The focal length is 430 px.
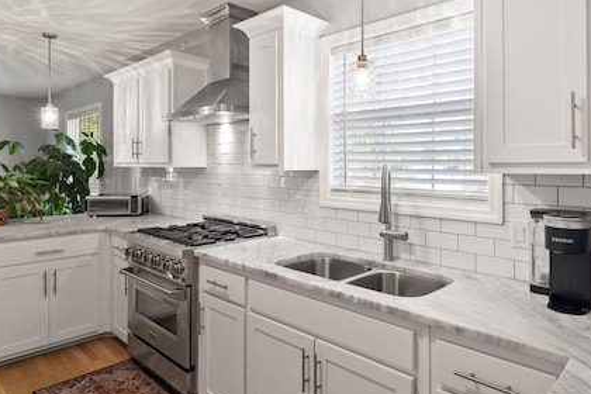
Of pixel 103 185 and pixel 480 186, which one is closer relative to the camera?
pixel 480 186

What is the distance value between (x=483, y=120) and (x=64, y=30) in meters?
3.45

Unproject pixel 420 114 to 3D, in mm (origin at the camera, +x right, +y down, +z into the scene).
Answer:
(664, -447, 2306)

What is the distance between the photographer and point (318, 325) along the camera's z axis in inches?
75.7

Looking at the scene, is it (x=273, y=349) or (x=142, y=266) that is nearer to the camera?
(x=273, y=349)

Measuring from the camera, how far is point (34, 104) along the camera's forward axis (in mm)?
6864

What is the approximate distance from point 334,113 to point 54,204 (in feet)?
10.9

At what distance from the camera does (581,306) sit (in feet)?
5.26

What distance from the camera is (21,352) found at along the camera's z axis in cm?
314

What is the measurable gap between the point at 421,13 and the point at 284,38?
0.78 meters

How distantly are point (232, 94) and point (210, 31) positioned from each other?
0.64 metres

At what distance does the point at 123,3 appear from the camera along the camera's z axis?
294cm

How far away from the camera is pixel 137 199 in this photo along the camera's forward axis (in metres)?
4.14

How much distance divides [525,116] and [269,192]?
1.85m

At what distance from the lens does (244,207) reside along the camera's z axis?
3335 millimetres

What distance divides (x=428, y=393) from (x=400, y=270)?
714 mm

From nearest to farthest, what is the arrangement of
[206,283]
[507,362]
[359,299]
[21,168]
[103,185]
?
[507,362] < [359,299] < [206,283] < [21,168] < [103,185]

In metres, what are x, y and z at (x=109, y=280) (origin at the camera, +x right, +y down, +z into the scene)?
(-1.53, 0.68, 3.51)

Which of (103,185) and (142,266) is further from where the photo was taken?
(103,185)

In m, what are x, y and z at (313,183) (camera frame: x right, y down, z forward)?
(0.11, -0.10, 2.83)

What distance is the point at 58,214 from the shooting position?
4483mm

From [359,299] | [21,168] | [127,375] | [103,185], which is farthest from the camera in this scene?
[103,185]

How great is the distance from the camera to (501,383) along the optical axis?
1436 millimetres
